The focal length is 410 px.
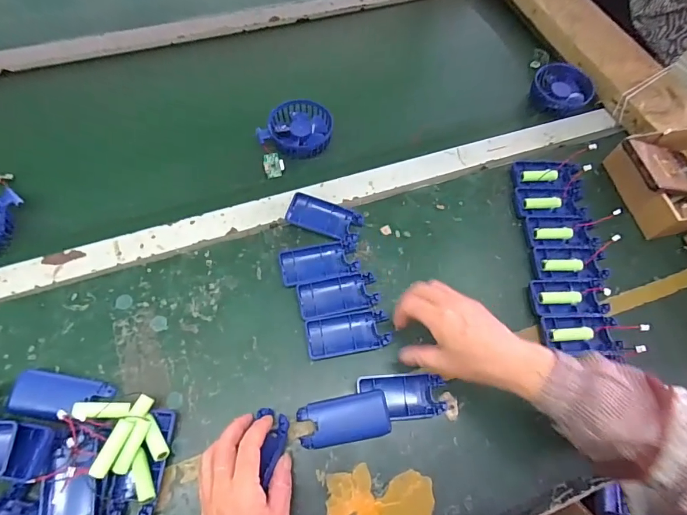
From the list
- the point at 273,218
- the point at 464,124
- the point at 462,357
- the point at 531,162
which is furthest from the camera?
the point at 464,124

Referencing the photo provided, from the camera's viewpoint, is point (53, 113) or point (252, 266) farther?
point (53, 113)

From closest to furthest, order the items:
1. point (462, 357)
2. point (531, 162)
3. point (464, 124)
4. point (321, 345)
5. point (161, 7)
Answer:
point (462, 357), point (321, 345), point (531, 162), point (464, 124), point (161, 7)

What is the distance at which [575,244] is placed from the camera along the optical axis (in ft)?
1.753

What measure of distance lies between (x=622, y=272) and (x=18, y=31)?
1.168 metres

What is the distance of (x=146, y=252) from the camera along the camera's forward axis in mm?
494

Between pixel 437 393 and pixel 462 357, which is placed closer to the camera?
pixel 462 357

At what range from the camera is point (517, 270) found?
0.519 metres

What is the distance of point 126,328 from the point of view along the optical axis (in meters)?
0.459

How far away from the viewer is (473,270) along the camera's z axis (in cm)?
52.1

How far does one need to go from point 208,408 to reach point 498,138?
52.4cm

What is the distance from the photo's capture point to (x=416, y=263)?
1.701ft

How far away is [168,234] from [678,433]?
0.538 meters

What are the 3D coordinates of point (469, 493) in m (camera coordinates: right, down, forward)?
(0.127, 0.238, 0.413)

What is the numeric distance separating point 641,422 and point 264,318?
361mm

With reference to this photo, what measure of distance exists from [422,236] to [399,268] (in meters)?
0.057

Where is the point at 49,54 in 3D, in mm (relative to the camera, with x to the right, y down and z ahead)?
(-466, -322, 648)

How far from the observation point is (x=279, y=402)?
1.448 ft

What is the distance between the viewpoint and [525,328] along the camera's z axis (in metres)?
0.495

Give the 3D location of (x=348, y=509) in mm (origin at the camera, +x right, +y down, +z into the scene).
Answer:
(5, 247, 401)

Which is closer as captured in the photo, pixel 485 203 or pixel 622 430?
pixel 622 430

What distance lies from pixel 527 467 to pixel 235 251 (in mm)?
404

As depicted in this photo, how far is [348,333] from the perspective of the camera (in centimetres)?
47.3
